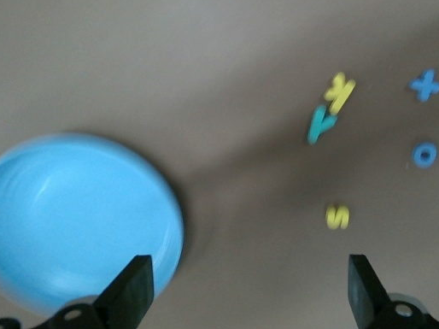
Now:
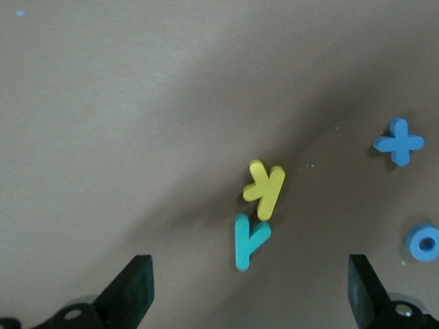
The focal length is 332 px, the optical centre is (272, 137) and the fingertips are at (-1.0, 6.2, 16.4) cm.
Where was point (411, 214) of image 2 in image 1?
[420, 134]
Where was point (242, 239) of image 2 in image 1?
[318, 122]
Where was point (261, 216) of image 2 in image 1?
[332, 111]
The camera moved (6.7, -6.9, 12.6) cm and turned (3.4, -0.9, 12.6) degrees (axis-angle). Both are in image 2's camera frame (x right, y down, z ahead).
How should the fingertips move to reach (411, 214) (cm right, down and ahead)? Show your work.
Match in image 1: (420, 134)
Lens distortion: small
Corrected for the turn = (420, 134) rotated by (-3.4, 0.9, -12.6) degrees = (424, 121)
Shift in y = 121 − 214 = -93 px
Pixels from centre = 121 − 137 = -16 px
Depth = (focal length × move down − pixels from centre × move ahead) / shift = (332 × (-6.9) − (-16) × 12.6) / (-93) = (-2290.8 − (-201.6)) / (-93) = -2089.2 / (-93) = 22.5 cm
Right of the camera = (x − centre x) × depth / focal length = (411 − 272) × 22.5 / 332 = 9.4 cm
Down from the camera = (y − centre y) × depth / focal length = (214 − 137) × 22.5 / 332 = 5.2 cm
Offset = (right, down, depth) − fingertips = (9.4, 5.2, 22.5) − (-1.0, 6.2, 16.4) = (10.4, -1.0, 6.1) cm
If I closed now, would that point be between the fingertips? no
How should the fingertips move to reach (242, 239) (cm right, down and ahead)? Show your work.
Match in image 1: (318, 122)
Lens distortion: small
Corrected for the turn = (318, 122) rotated by (-3.4, 0.9, -12.6) degrees = (321, 131)
Shift in y = 131 − 239 = -108 px
Pixels from centre = 131 − 137 = -6 px
Depth = (focal length × move down − pixels from centre × move ahead) / shift = (332 × (-6.9) − (-6) × 12.6) / (-108) = (-2290.8 − (-75.6)) / (-108) = -2215.2 / (-108) = 20.5 cm
Right of the camera = (x − centre x) × depth / focal length = (242 − 272) × 20.5 / 332 = -1.9 cm
Down from the camera = (y − centre y) × depth / focal length = (239 − 137) × 20.5 / 332 = 6.3 cm
Offset = (right, down, depth) − fingertips = (-1.9, 6.3, 20.5) − (-1.0, 6.2, 16.4) = (-0.9, 0.1, 4.1) cm
If I closed now, would that point be between the fingertips? no
